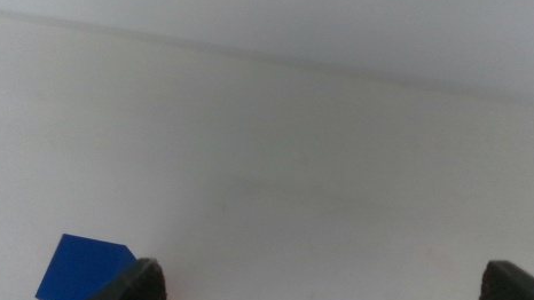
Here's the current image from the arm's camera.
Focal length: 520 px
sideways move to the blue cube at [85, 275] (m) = left by 0.16
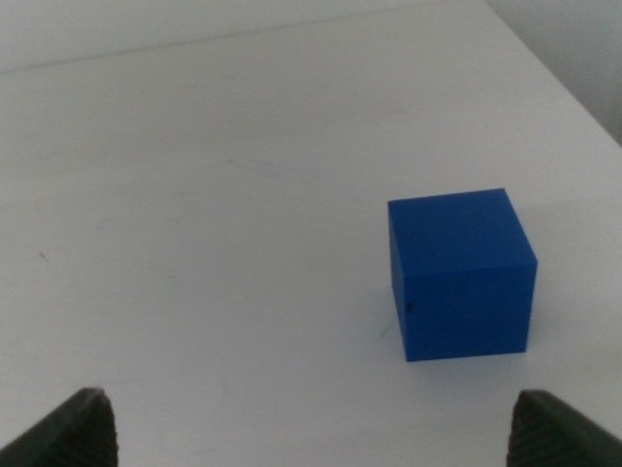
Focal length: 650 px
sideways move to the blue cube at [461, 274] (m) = right by 0.06
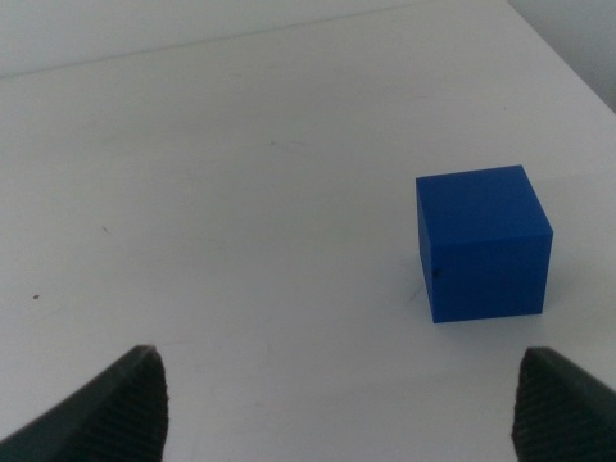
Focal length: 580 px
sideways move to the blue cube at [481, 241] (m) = right by 0.06
